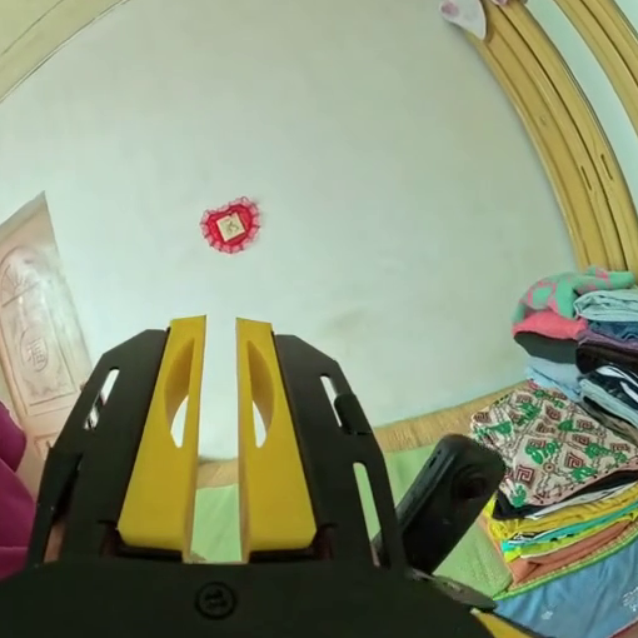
### How far is point 449,148 from me, looking through this camera? Use m. Answer in a sentence.
In this image, the depth of point 449,148 is roughly 1.91 metres.

### What's the camera's distance to point 457,194? Use m. Answer in a sentence.
The distance between the camera and point 457,194 comes out to 1.93 metres.

### Estimate depth: point 130,155. Use m. Answer in a sentence.
Along the camera's viewing axis, point 130,155 is 2.06 metres out.

### Point 105,110 — depth? Use m. Answer in a sentence.
In this image, the depth of point 105,110 is roughly 2.05 metres.

### Straight-line distance, point 457,194 to point 130,155? Use m. Answer in a sentence.
Measured in 3D, the distance from point 457,194 to point 130,155 is 2.11 metres.

